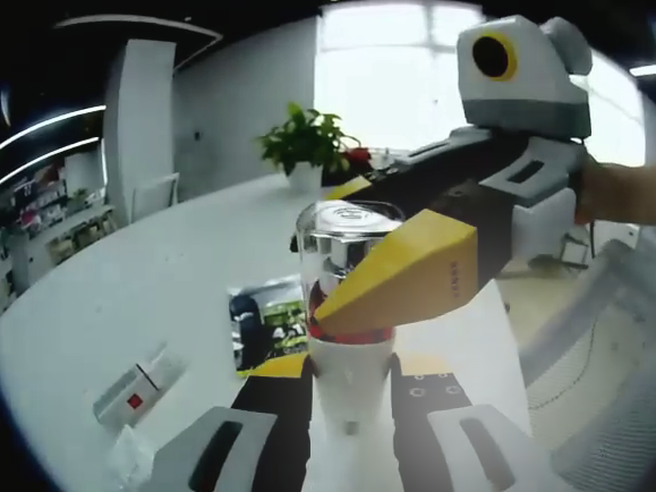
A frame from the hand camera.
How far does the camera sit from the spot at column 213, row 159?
2553 mm.
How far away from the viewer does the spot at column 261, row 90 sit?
2104 mm.
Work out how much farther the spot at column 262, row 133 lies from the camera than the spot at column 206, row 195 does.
1218 mm.
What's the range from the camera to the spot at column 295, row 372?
87 mm.
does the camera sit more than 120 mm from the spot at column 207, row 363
Yep.
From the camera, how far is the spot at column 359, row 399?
94 mm.
